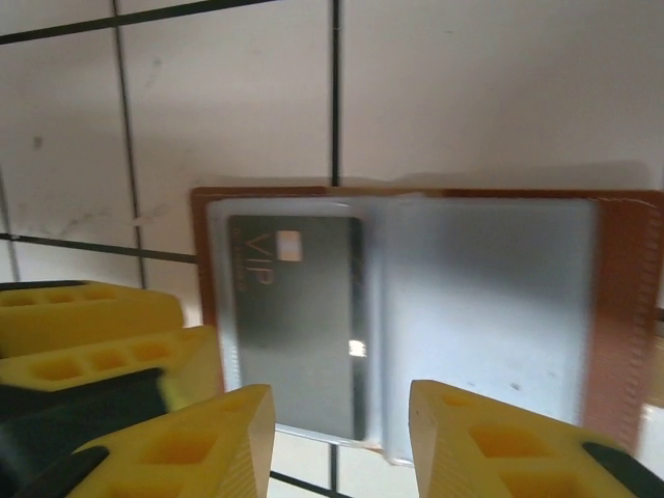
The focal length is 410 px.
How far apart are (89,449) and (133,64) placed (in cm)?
16.2

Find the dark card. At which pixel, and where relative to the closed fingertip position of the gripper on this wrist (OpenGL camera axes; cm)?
(295,322), offset (-1.6, 0.8, -6.3)

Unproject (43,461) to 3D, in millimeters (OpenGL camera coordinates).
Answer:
(-63, -45, -88)

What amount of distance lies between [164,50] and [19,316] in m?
0.113

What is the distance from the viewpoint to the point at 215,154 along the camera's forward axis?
0.542 ft

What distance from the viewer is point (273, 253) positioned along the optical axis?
0.500 ft

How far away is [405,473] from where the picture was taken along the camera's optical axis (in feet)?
0.533

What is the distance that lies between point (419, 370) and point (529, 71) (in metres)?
0.099

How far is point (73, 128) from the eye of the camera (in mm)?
193

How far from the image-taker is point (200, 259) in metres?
0.174

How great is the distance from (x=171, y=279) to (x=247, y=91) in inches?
3.59

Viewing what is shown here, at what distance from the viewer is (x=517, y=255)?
0.121m

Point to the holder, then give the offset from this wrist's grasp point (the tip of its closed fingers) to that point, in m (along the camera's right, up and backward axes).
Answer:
(627, 311), offset (0.080, 0.018, -0.020)

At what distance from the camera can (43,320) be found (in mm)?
127

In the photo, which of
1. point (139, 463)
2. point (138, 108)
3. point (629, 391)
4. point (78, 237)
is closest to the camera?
point (139, 463)

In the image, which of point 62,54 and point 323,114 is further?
point 62,54

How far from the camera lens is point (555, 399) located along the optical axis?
124 millimetres

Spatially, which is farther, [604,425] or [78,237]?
[78,237]

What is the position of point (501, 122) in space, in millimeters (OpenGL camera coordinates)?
(51, 39, -123)
